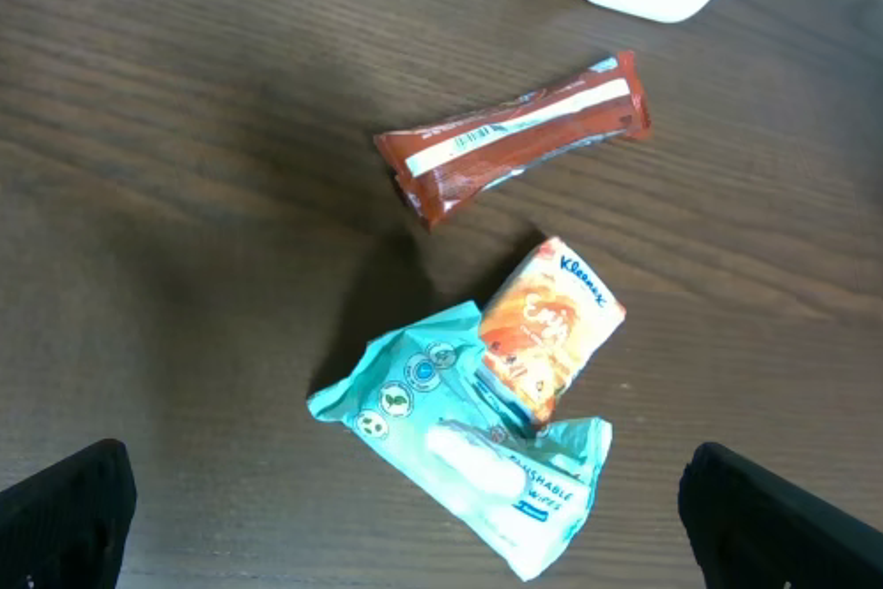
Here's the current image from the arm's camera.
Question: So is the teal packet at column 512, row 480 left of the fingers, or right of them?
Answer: right

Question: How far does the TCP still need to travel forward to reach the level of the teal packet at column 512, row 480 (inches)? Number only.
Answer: 3.3

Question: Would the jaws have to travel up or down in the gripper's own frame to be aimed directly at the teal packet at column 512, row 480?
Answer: down

